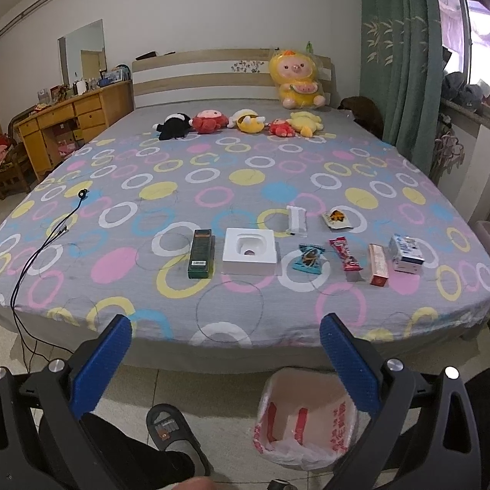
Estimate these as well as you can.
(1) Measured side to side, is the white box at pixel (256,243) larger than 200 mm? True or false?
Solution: false
